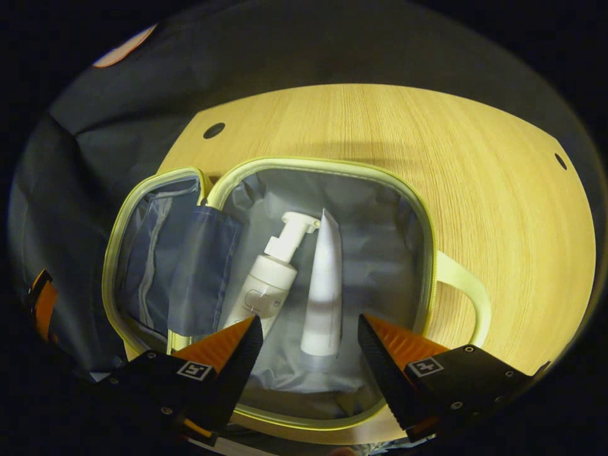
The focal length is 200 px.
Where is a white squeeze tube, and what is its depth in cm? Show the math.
Position in the image: (323, 285)
Edges: (310, 281), (342, 286)
Size in the image = √((342 - 310)² + (286 - 281)²) = 32 px
Real size ≈ 2.8 cm
Distance from the camera = focal length × real size / size in the image = 200 × 2.8 / 32 = 17.5 cm
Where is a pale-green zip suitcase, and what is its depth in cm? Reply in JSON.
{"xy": [387, 228], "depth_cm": 19.3}
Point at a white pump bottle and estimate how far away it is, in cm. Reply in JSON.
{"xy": [268, 288], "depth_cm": 17.2}
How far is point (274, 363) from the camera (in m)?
0.18
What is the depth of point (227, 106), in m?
0.39
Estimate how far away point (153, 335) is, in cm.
20.0
